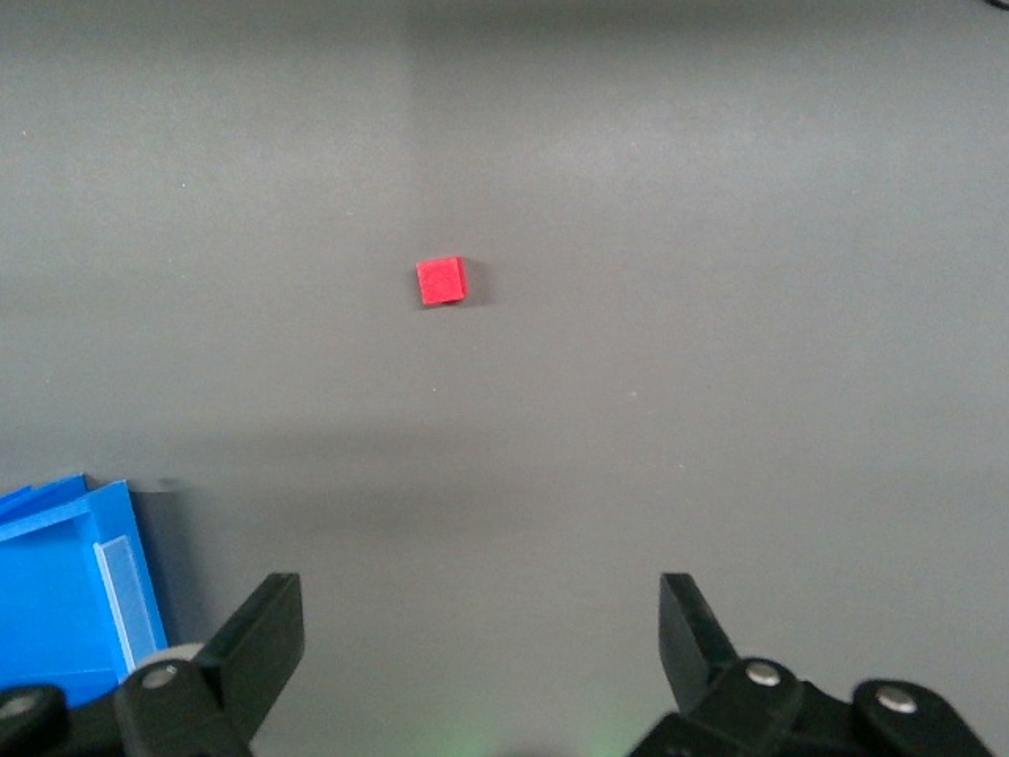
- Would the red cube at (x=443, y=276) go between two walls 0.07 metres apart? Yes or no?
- yes
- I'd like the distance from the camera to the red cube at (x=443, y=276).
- 0.527 metres
